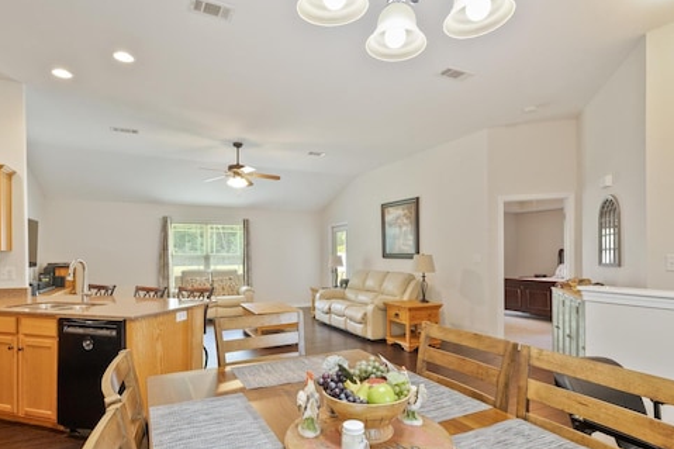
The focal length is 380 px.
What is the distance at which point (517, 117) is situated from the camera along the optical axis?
462 cm

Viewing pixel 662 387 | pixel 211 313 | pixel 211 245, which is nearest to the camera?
pixel 662 387

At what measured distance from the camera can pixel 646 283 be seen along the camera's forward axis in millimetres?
3033

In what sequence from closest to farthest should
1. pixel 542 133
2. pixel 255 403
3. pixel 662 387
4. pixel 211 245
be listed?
pixel 662 387 < pixel 255 403 < pixel 542 133 < pixel 211 245

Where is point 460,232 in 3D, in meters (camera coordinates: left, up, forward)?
(-1.72, -0.14, 5.37)

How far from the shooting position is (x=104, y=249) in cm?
747

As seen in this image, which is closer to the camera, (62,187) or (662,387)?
(662,387)

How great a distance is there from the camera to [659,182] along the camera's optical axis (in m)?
3.01

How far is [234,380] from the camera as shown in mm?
1560

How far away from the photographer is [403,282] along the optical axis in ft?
18.8

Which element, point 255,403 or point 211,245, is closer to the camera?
point 255,403

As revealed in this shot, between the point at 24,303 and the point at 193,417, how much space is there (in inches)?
116

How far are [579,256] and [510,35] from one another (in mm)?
2837

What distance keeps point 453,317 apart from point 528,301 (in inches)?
116

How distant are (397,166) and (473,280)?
8.34ft

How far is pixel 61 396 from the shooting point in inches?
101

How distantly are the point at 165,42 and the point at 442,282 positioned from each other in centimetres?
453

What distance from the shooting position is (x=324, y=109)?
4.29 meters

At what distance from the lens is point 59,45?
2993 mm

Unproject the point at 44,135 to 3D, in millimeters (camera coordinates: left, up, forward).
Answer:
(4176, 1246, 5355)

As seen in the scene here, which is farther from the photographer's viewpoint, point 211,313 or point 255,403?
point 211,313

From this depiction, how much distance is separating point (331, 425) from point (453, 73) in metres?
3.27

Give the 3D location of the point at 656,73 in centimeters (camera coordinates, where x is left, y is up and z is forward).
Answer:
(-242, 113, 304)
